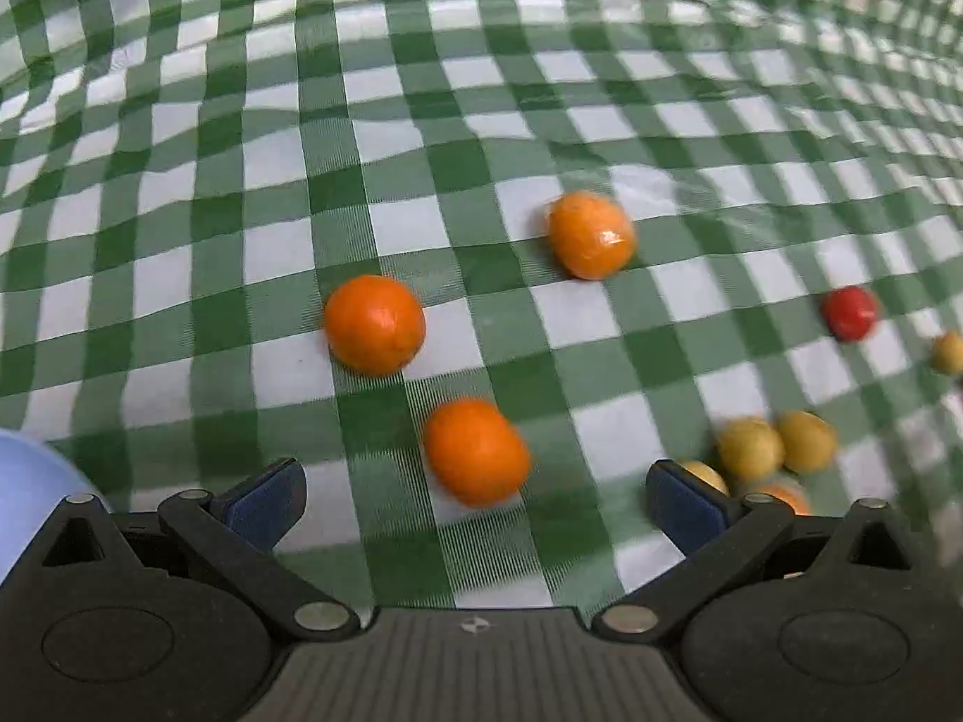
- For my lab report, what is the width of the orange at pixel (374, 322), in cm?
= 3.7
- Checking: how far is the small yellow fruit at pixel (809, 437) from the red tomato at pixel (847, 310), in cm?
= 8.2
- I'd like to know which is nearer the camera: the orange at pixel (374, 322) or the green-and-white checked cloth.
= orange
